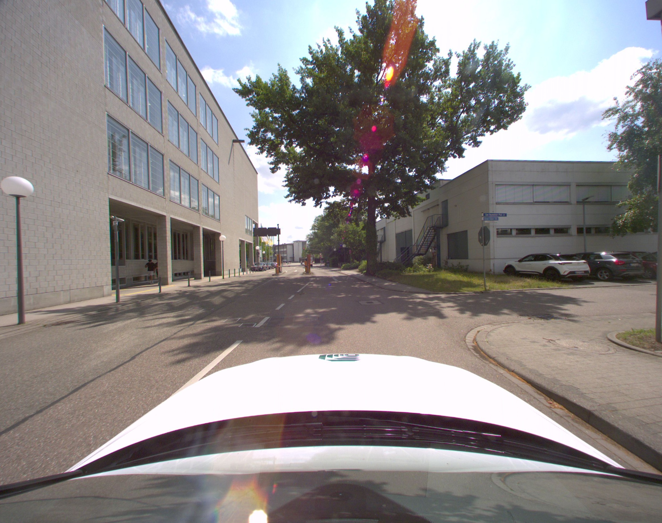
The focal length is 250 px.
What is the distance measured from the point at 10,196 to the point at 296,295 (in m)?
9.90

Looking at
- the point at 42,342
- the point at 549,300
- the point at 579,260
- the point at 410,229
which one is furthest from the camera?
the point at 410,229

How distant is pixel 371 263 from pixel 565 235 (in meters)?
13.7

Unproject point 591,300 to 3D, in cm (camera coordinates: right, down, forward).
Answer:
(813, 125, 786)

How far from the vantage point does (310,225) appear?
77.2 metres

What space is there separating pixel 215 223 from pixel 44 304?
18148 millimetres

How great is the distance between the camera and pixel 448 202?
21807mm

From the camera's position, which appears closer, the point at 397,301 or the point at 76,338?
the point at 76,338

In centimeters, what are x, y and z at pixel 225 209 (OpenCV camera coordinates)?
(-1317, -603, 2965)

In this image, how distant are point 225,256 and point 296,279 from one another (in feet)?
47.6

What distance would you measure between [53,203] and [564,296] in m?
19.1

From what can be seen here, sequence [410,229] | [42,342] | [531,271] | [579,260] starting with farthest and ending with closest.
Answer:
[410,229] > [531,271] > [579,260] > [42,342]

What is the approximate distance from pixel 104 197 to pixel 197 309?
8748 millimetres

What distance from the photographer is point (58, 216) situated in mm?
9569

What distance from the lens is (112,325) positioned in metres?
6.30

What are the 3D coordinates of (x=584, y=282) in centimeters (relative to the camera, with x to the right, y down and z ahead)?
(1204, 109, 1198)

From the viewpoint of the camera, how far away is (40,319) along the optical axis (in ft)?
23.9

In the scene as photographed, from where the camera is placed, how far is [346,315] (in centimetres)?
677

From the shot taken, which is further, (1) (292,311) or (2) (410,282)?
(2) (410,282)

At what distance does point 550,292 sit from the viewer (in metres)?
9.62

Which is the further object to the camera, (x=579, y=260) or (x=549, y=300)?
(x=579, y=260)

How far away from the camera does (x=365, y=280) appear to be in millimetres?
17033

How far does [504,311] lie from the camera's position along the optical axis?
6835mm
